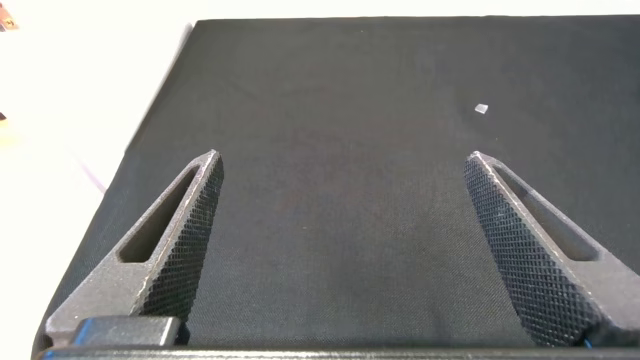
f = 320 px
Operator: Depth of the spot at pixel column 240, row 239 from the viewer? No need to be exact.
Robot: Estimated at 33 cm.
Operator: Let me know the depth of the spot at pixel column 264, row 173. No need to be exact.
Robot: That's 38 cm.
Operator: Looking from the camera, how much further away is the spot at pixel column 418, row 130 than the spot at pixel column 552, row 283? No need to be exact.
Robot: The gap is 35 cm.
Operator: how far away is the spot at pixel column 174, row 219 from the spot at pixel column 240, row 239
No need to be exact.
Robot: Roughly 25 cm.
